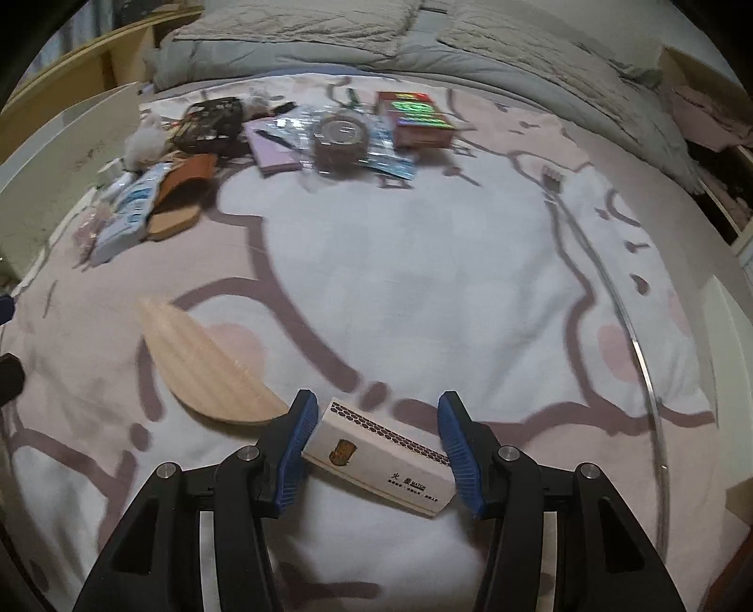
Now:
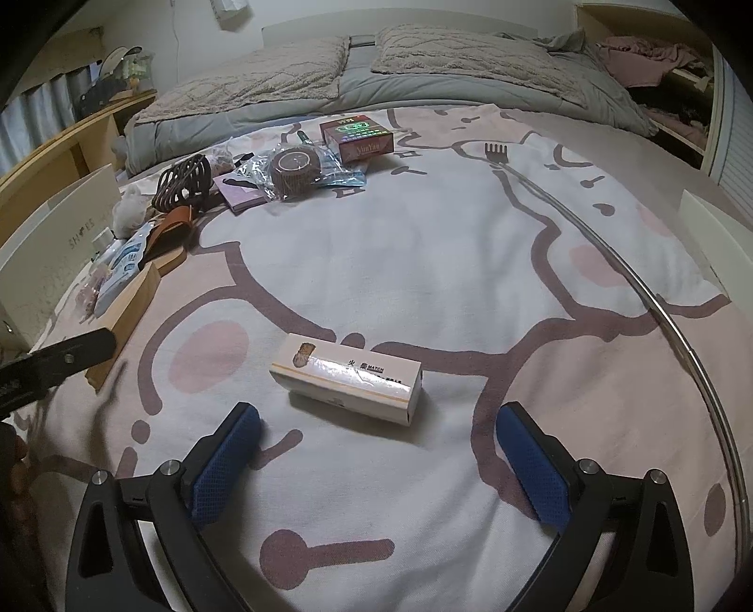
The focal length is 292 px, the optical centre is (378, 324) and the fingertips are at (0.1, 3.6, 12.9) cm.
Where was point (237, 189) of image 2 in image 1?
[270, 145]
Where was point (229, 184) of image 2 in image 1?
[262, 136]
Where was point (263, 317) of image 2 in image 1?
[283, 333]
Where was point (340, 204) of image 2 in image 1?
[383, 197]
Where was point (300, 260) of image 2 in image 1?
[331, 265]
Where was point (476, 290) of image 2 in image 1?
[506, 351]
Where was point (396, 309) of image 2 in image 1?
[424, 358]
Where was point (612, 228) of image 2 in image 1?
[642, 311]
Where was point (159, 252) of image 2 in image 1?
[171, 206]
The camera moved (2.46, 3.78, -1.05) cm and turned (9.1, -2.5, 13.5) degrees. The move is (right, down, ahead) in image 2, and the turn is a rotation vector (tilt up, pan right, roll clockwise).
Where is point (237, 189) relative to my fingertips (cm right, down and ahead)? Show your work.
Same point in image 1: (270, 145)
Lens distortion: large, but it has little effect on this depth
Corrected for the turn = (270, 145) rotated by (-9.1, 2.5, -13.5) degrees = (261, 231)
Disparity in y = 231 - 189 = 42 px
Pixels from centre = 231 - 324 = -93 px
Depth = (focal length * move down - pixels from centre * move ahead) / disparity = (292 * 3.78 - (-93) * (-1.05)) / 42 = (1103.76 - 97.65) / 42 = 1006.11 / 42 = 24.0 cm
Right of the camera ≈ -13.9 cm
Down from the camera ≈ -13.2 cm
From the fingertips = (right, down, depth) - fingertips = (-13.9, -13.2, 24.0) - (0.1, 3.6, 12.9) = (-14.0, -16.8, 11.1) cm
Between the fingers? no
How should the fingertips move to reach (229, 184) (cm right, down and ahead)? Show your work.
Same point in image 1: (262, 136)
Lens distortion: large, but it has little effect on this depth
Corrected for the turn = (262, 136) rotated by (-9.1, 2.5, -13.5) degrees = (253, 225)
Disparity in y = 225 - 184 = 41 px
Pixels from centre = 225 - 324 = -99 px
Depth = (focal length * move down - pixels from centre * move ahead) / disparity = (292 * 3.78 - (-99) * (-1.05)) / 41 = (1103.76 - 103.95) / 41 = 999.81 / 41 = 24.4 cm
Right of the camera ≈ -15.2 cm
Down from the camera ≈ -14.3 cm
From the fingertips = (right, down, depth) - fingertips = (-15.2, -14.3, 24.4) - (0.1, 3.6, 12.9) = (-15.3, -17.9, 11.5) cm
Between the fingers? no
